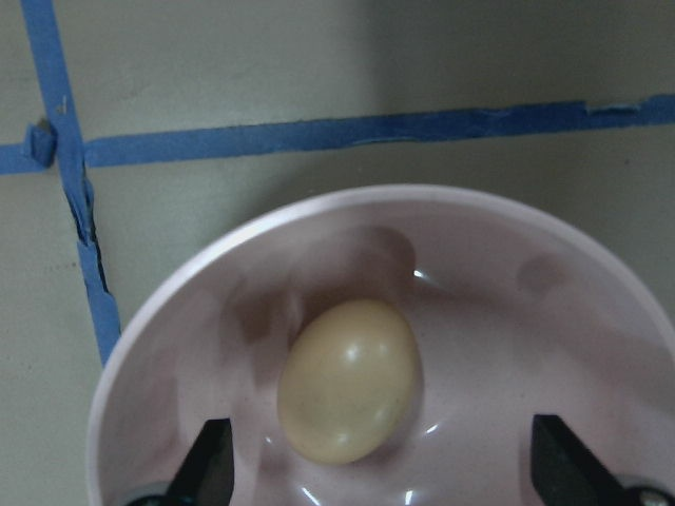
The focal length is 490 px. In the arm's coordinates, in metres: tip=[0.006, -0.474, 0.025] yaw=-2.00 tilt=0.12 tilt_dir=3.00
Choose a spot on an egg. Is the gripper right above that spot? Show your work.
Egg: at (351, 378)
Spot straight below the gripper: (378, 430)
Gap right in the image ~ -0.009 m
Gap up in the image ~ 0.022 m
Image right, in the arm's axes = (cos(yaw), sin(yaw)) = (cos(-2.00), sin(-2.00)) = (-0.416, -0.909)
Image up, in the arm's axes = (-sin(yaw), cos(yaw)) = (0.909, -0.416)
Move = gap right * image right + gap up * image up = -0.009 * (-0.416, -0.909) + 0.022 * (0.909, -0.416) = (0.024, -0.001) m
Target = tip + move = (0.006, -0.474) + (0.024, -0.001) = (0.030, -0.475) m
Distance to move = sqrt(0.024**2 + (-0.001)**2) = 0.024 m
Lined up (within 0.02 m)? 0.024 >= 0.02, so no
